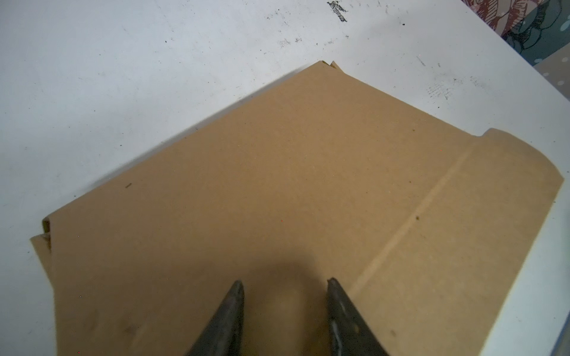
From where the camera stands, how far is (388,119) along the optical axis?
166mm

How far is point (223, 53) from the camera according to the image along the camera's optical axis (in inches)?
10.58

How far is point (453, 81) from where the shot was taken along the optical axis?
0.329 m

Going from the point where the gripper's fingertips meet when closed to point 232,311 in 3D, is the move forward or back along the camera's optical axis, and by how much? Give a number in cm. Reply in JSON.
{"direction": "back", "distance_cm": 2.1}

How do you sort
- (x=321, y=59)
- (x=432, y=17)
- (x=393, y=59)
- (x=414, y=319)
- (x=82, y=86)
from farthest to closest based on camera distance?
(x=432, y=17) > (x=393, y=59) > (x=321, y=59) > (x=82, y=86) > (x=414, y=319)

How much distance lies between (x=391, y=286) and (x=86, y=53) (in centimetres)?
36.8

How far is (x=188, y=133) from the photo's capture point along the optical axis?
0.224 m

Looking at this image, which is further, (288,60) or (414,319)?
(288,60)

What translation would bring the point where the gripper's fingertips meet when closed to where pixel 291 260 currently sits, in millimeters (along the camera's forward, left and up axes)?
(13, -4, 7)

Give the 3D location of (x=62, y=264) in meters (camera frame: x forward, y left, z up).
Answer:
(0.116, 0.128, -0.049)

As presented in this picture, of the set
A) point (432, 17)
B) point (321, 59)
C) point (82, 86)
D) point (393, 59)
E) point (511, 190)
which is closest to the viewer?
point (511, 190)

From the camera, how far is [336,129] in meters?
0.161

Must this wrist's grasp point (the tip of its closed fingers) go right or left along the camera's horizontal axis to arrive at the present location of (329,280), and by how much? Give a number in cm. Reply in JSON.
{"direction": "right", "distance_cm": 2.1}

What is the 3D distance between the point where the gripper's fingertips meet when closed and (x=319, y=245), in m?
0.029

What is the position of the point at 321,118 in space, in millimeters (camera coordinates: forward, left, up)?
(169, -32, 44)

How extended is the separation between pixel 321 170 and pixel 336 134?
0.119ft

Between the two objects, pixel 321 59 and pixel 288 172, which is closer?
pixel 288 172

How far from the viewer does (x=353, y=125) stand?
0.163m

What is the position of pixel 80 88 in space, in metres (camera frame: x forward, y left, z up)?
(0.220, 0.225, 0.088)

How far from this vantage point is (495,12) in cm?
43.7

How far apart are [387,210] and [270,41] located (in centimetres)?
27.4

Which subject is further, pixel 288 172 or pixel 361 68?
pixel 361 68

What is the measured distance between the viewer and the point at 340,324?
72mm

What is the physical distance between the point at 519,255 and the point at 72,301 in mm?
235

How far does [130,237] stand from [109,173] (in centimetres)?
11.4

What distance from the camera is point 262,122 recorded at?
17.1 cm

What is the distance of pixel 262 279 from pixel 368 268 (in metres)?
0.055
